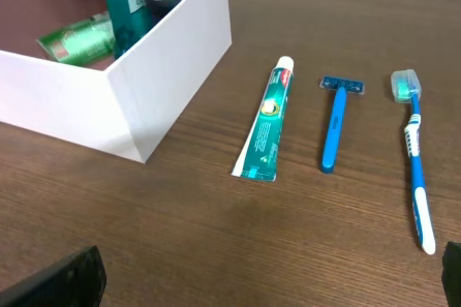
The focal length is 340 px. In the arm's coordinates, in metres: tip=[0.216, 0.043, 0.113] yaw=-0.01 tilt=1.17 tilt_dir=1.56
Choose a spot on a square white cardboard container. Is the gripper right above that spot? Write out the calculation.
Square white cardboard container: pixel (110, 110)
Spot straight below the gripper: below the image
Gap right in the image ~ -0.108 m
Gap up in the image ~ 0.135 m
Image right, in the arm's axes = (cos(yaw), sin(yaw)) = (cos(-0.01), sin(-0.01)) = (1.000, -0.010)
Image up, in the arm's axes = (-sin(yaw), cos(yaw)) = (0.010, 1.000)
Move = gap right * image right + gap up * image up = -0.108 * (1.000, -0.010) + 0.135 * (0.010, 1.000) = (-0.107, 0.136) m
New position = tip + move = (0.216, 0.043) + (-0.107, 0.136) = (0.109, 0.179) m
Length of the move = sqrt((-0.107)**2 + 0.136**2) = 0.173 m
Lined up (within 0.02 m)? 0.173 >= 0.02, so no
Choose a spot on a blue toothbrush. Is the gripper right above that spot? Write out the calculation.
Blue toothbrush: pixel (406, 89)
Spot straight below the gripper: below the image
Gap right in the image ~ 0.136 m
Gap up in the image ~ 0.218 m
Image right, in the arm's axes = (cos(yaw), sin(yaw)) = (cos(-0.01), sin(-0.01)) = (1.000, -0.010)
Image up, in the arm's axes = (-sin(yaw), cos(yaw)) = (0.010, 1.000)
Move = gap right * image right + gap up * image up = 0.136 * (1.000, -0.010) + 0.218 * (0.010, 1.000) = (0.138, 0.217) m
New position = tip + move = (0.216, 0.043) + (0.138, 0.217) = (0.354, 0.260) m
Length of the move = sqrt(0.138**2 + 0.217**2) = 0.257 m
Lined up (within 0.02 m)? 0.257 >= 0.02, so no
